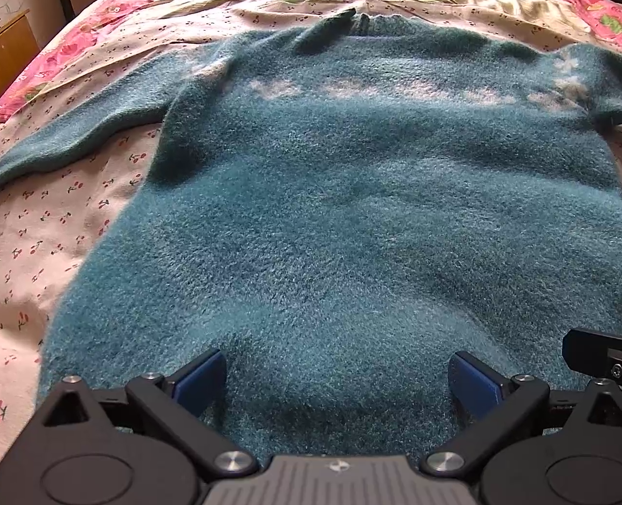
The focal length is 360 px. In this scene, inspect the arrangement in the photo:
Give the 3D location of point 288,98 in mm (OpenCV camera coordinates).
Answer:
(-24, -149, 327)

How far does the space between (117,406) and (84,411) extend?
0.011 meters

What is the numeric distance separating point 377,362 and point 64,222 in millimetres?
294

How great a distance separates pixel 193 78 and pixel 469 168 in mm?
254

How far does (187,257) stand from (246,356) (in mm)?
76

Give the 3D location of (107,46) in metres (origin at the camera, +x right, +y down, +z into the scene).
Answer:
(-0.345, -0.345, 0.461)

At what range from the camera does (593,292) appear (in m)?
0.168

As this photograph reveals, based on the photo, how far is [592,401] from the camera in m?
0.064

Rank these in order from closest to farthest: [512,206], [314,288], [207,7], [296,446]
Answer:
[296,446]
[314,288]
[512,206]
[207,7]

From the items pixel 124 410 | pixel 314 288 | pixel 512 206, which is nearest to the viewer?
pixel 124 410

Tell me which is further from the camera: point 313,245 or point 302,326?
point 313,245

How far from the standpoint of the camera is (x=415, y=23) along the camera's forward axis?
387 millimetres

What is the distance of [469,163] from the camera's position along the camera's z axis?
9.92 inches

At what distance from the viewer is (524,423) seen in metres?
0.067

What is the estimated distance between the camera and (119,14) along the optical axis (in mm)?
747

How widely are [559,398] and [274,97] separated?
0.335 meters

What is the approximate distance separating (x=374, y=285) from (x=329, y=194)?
7.9 cm

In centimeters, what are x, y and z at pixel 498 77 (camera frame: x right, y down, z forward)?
(20.6, -20.2, 33.3)

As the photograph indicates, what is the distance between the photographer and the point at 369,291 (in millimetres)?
190

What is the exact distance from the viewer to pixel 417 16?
0.482 metres

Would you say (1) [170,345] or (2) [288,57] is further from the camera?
(2) [288,57]

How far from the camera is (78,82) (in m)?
0.416

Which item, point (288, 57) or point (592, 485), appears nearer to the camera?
point (592, 485)
